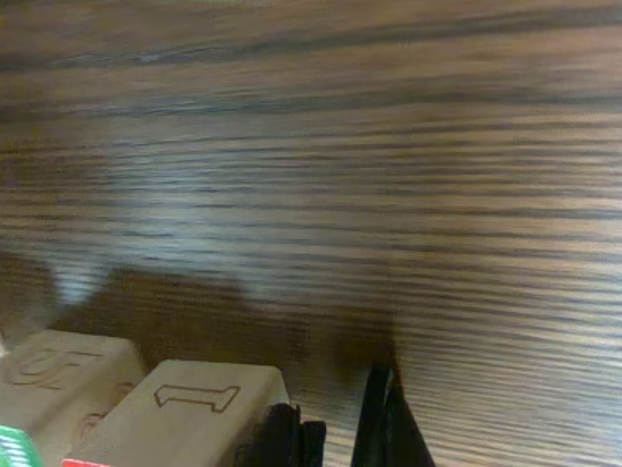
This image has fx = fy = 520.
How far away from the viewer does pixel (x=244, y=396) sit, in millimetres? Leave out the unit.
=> 95
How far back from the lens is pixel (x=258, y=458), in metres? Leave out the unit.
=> 0.068
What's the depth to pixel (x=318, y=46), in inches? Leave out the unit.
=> 3.0
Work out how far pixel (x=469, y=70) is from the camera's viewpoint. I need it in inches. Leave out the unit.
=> 2.8
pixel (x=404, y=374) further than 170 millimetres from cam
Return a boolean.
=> False
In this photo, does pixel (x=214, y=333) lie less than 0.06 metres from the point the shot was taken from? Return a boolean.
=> False
